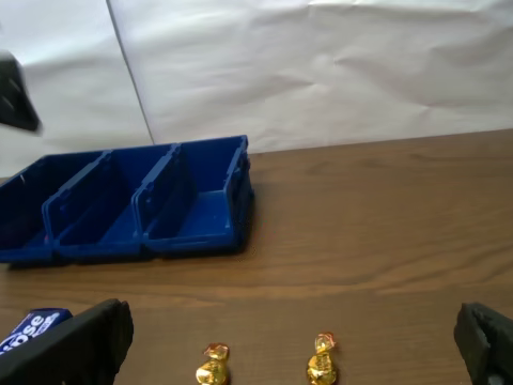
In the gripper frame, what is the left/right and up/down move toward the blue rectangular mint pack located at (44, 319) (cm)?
left: 22.5 centimeters; down: 16.6 centimeters
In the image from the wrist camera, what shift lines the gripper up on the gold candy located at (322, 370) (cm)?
right: 1.6 centimeters; down: 15.5 centimeters
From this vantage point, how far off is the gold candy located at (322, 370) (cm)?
about 25.1 centimeters
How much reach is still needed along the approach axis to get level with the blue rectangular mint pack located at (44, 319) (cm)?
about 14.0 centimeters
